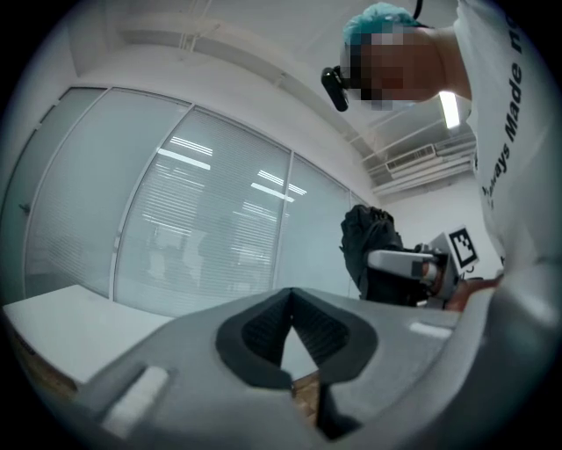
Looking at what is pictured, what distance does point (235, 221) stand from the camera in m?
1.216

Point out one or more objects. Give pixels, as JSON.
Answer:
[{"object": "umbrella", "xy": [365, 243]}]

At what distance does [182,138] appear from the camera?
1018 mm

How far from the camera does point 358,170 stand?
2.904 meters

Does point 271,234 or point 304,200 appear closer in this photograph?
point 271,234

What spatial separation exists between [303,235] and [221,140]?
145.5cm

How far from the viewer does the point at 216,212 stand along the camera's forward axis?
1.141 meters

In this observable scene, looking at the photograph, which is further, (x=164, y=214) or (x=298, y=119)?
(x=298, y=119)

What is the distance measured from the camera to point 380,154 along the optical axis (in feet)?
8.629

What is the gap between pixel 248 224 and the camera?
1.278m

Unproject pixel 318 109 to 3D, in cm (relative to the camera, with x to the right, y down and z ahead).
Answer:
(69.9, -226.3, 208.5)

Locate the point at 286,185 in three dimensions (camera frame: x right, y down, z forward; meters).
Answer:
(0.048, -0.488, 1.615)

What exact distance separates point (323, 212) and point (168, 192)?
1851 millimetres

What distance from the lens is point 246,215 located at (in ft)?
4.203

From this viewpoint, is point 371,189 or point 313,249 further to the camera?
point 371,189

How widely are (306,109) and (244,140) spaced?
1773 mm

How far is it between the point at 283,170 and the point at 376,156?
9.108 ft

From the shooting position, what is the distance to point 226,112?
1.286 metres
